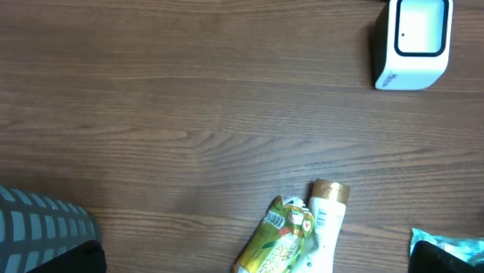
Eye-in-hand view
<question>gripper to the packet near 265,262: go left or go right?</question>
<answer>Confirmed: right.</answer>
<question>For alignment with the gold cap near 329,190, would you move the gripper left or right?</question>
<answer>Right.</answer>
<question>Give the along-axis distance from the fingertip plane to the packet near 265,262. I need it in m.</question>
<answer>0.194 m.</answer>
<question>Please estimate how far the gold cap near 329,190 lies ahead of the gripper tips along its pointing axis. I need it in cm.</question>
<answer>Approx. 24.8 cm.</answer>
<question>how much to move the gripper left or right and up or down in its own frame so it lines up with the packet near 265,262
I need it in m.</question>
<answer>Aligning the claw with the packet near 265,262 in the end effector's frame takes 0.016 m to the right and 0.206 m down.</answer>
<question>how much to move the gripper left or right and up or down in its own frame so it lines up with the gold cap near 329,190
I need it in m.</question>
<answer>The gripper should go 0.099 m to the right and 0.135 m down.</answer>
